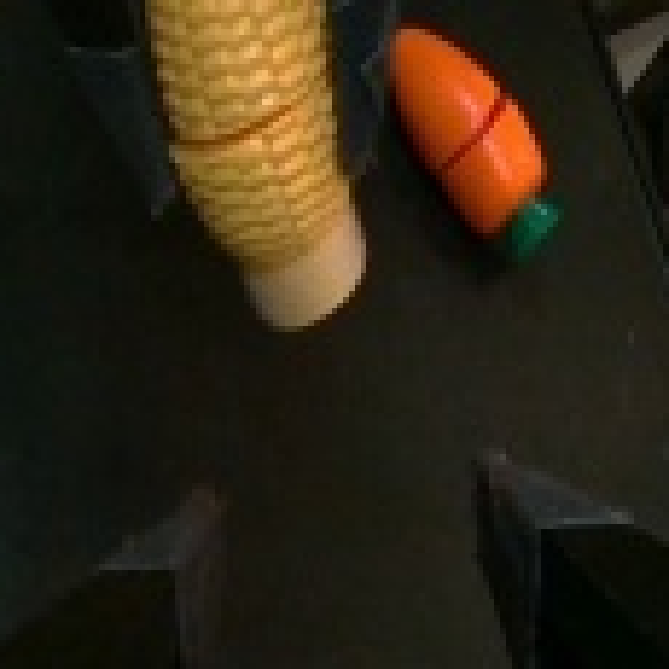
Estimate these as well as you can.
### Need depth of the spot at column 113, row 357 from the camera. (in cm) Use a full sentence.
The camera sees the spot at column 113, row 357 at a depth of 27.2 cm.

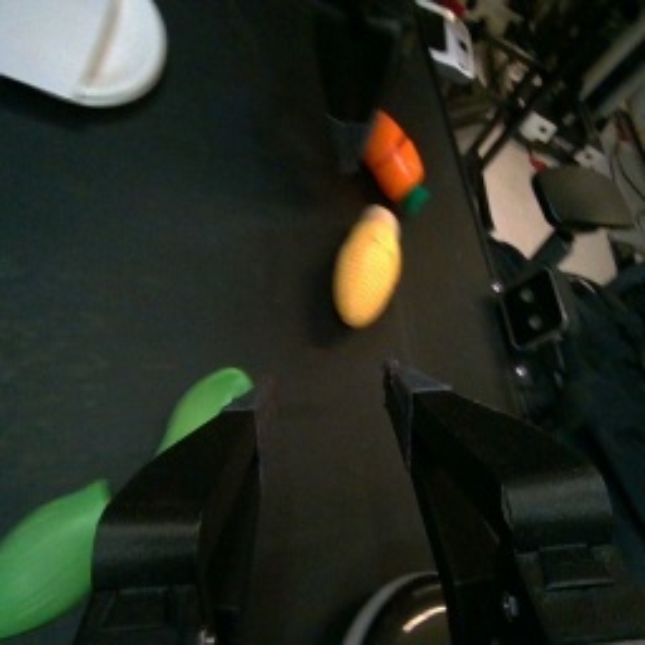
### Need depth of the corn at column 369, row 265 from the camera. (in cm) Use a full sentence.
The camera sees the corn at column 369, row 265 at a depth of 25.0 cm.

